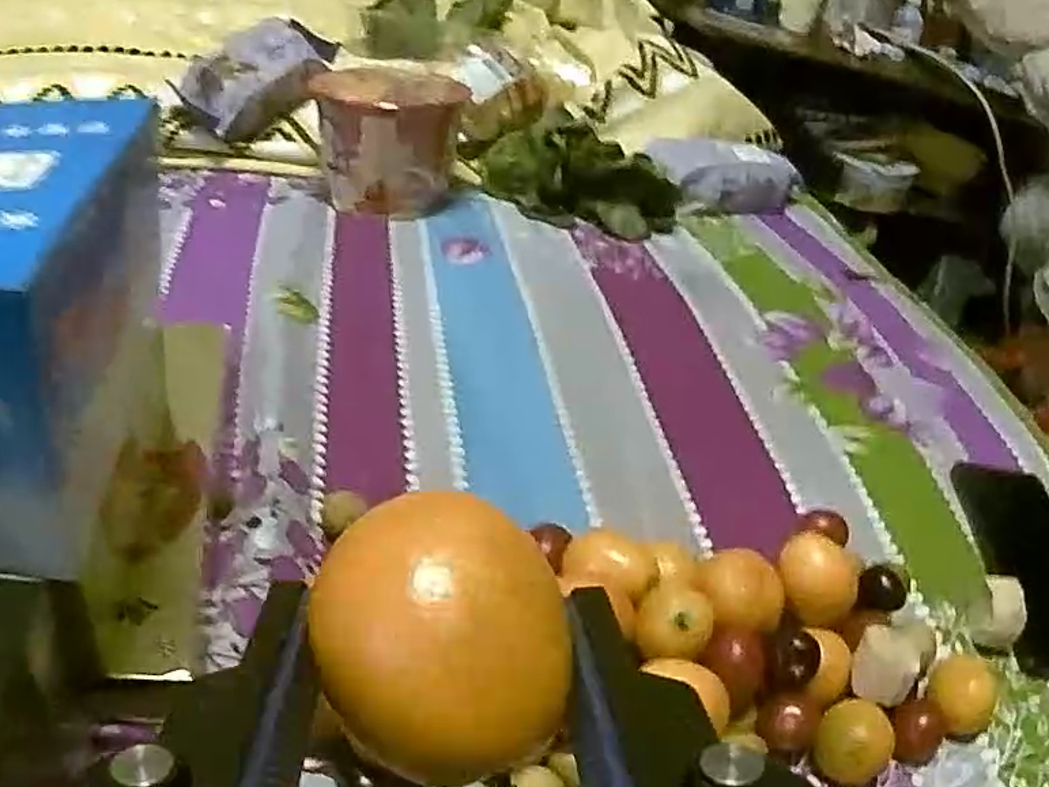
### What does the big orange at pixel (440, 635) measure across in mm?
32mm

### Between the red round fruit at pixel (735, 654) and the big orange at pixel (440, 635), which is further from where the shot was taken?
the red round fruit

